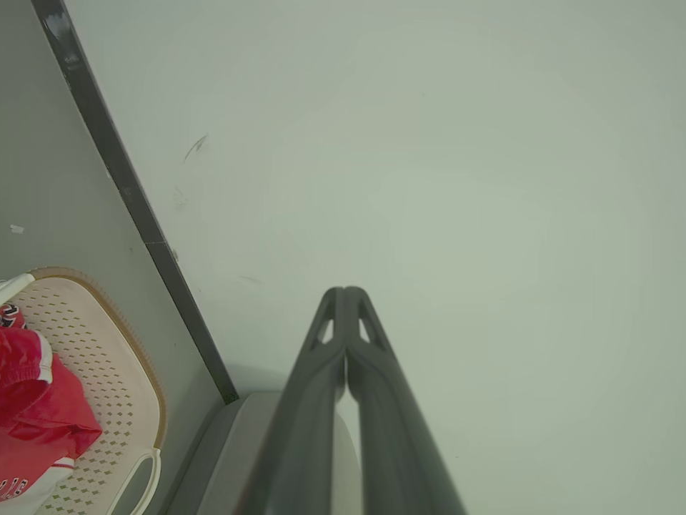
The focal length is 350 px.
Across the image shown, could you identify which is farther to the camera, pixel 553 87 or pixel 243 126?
pixel 243 126

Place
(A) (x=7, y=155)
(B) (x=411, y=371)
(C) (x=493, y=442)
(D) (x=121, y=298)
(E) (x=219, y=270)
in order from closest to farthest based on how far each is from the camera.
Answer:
(A) (x=7, y=155) < (D) (x=121, y=298) < (E) (x=219, y=270) < (B) (x=411, y=371) < (C) (x=493, y=442)

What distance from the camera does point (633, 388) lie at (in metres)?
0.675

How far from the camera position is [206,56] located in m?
0.466

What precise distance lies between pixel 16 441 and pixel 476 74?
631 mm

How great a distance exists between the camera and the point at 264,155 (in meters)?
0.533

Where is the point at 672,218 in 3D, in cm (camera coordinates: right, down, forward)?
(48.8, -5.7, 49.0)

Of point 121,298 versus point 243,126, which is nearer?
point 243,126

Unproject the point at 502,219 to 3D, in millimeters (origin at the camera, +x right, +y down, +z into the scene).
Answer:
(246, -57, 535)

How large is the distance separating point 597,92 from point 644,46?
69 millimetres

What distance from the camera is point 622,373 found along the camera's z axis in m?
0.659

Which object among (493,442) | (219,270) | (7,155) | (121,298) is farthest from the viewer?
(493,442)

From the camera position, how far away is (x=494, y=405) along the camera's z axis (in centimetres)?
76.3

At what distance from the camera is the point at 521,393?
2.390 ft

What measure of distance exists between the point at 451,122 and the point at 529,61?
115 mm

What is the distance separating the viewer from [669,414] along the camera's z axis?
27.48 inches

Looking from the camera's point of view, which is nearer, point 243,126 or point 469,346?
point 243,126

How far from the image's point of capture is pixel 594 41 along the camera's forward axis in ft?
1.289

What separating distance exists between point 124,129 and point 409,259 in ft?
1.635

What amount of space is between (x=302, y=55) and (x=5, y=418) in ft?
1.779

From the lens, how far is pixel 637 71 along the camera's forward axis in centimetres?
40.1

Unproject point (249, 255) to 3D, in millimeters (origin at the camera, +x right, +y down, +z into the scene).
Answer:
(-169, -2, 636)

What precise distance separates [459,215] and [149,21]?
514 mm
